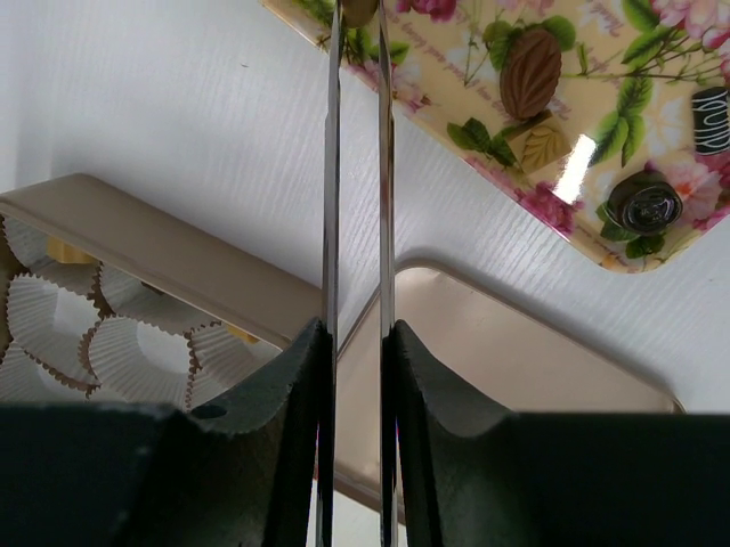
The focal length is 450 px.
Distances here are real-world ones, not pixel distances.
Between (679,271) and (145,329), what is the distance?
311 millimetres

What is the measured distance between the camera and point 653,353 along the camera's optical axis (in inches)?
9.44

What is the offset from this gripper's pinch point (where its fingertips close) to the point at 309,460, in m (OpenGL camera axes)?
(-0.010, -0.025, 0.049)

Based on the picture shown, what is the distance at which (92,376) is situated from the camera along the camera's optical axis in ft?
0.966

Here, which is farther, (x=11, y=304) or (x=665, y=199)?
(x=11, y=304)

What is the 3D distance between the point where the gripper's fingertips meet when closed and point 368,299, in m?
0.107

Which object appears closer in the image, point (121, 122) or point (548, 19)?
point (548, 19)

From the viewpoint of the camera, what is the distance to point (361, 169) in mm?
225

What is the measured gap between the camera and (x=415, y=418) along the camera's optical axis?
79 millimetres

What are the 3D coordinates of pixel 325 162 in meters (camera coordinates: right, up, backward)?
(-0.021, 0.056, -0.227)

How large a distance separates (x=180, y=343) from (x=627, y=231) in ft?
0.874

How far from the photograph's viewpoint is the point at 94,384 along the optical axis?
29.4cm

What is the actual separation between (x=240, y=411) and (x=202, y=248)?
0.184 metres

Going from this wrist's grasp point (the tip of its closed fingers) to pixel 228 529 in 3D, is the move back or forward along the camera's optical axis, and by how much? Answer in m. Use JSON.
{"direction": "back", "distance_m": 0.095}

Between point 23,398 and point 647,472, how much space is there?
15.22 inches

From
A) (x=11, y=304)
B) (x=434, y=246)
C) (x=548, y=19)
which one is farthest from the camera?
(x=11, y=304)

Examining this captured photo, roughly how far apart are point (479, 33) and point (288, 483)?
187mm

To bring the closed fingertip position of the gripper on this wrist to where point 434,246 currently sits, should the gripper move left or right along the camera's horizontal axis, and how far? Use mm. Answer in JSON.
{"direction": "right", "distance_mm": 38}

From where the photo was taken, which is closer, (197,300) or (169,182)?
(197,300)

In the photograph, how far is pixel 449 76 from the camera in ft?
0.646

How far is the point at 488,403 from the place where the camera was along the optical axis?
8.2 centimetres

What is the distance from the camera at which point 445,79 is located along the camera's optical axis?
0.649 ft

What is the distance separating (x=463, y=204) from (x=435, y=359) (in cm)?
13.1

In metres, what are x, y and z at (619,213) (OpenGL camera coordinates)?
(0.113, 0.027, -0.199)

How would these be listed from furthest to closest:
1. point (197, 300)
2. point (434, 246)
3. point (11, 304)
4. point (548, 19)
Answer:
point (11, 304) → point (434, 246) → point (197, 300) → point (548, 19)

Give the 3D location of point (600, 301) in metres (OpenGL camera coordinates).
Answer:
(0.122, -0.015, -0.233)

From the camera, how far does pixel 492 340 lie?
253 mm
